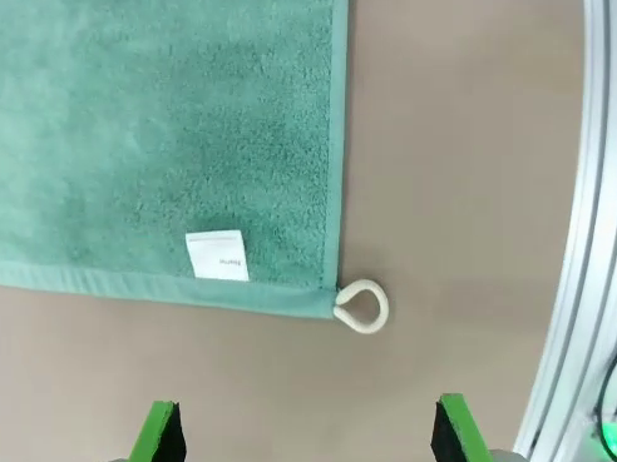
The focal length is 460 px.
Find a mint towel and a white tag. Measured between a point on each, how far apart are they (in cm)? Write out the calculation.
Mint towel: at (116, 115), depth ~ 24.0 cm
White tag: at (216, 251), depth ~ 25.4 cm
Offset across the image ~ 10.1 cm
Depth offset = 25.4 - 24.0 = 1.4 cm
Distance = sqrt(offset across the image**2 + depth offset**2) = sqrt(10.1**2 + 1.4**2) = 10.2 cm
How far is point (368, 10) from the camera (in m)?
0.205
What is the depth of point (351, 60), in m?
0.215
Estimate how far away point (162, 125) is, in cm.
23.8
